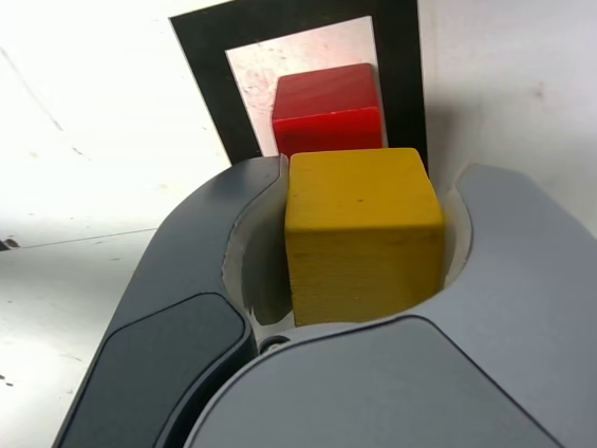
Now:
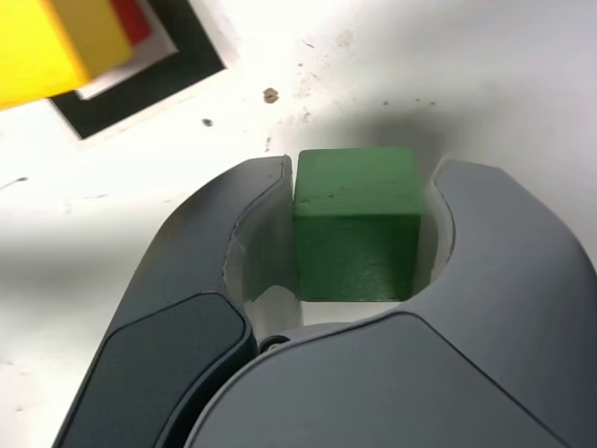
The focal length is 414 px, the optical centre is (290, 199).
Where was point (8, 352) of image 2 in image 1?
[81, 351]
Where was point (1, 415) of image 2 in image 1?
[49, 394]
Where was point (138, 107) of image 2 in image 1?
hidden
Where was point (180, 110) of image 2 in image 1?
hidden
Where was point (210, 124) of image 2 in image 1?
hidden
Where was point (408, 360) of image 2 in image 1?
on the gripper
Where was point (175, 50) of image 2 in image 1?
hidden
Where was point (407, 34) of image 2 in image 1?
out of view
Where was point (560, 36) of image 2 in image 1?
out of view
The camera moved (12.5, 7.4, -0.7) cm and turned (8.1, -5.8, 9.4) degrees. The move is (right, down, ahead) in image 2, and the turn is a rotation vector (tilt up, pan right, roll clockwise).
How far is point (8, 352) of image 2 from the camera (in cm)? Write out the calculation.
In image 1: (81, 351)
Lens distortion: small
With the camera's turn undone = (81, 351) rotated by (-8.1, 5.8, -9.4) degrees = (151, 443)
Shift in x = 151 - 8 = 143 px
Pixels from centre = 151 - 290 = -139 px
Depth = (focal length * move right - pixels from centre * move ahead) / shift = (414 * 12.5 - (-139) * (-0.7)) / 143 = (5175 - 97.3) / 143 = 5077.7 / 143 = 35.5 cm
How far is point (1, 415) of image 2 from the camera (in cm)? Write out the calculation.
In image 1: (49, 394)
Lens distortion: small
With the camera's turn undone = (49, 394) rotated by (-8.1, 5.8, -9.4) degrees = (125, 495)
Shift in x = 125 - 1 = 124 px
Pixels from centre = 125 - 290 = -165 px
Depth = (focal length * move right - pixels from centre * move ahead) / shift = (414 * 12.5 - (-165) * (-0.7)) / 124 = (5175 - 115.5) / 124 = 5059.5 / 124 = 40.8 cm
